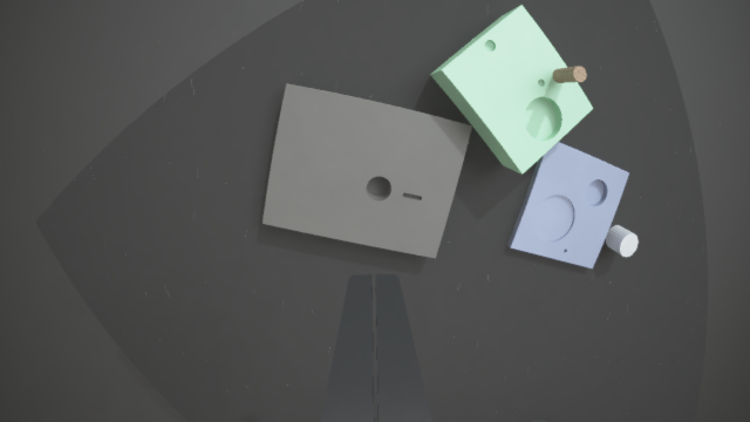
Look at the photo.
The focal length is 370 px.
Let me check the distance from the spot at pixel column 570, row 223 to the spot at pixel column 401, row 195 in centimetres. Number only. 18.5
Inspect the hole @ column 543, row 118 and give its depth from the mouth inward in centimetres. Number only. 1.0
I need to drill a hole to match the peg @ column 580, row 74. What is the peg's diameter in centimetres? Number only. 1.2
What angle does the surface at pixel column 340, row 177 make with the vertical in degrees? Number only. 90
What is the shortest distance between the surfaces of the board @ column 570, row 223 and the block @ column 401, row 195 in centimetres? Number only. 7.7
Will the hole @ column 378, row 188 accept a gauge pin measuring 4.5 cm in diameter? No.
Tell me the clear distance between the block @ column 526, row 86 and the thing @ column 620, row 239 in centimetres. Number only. 14.6
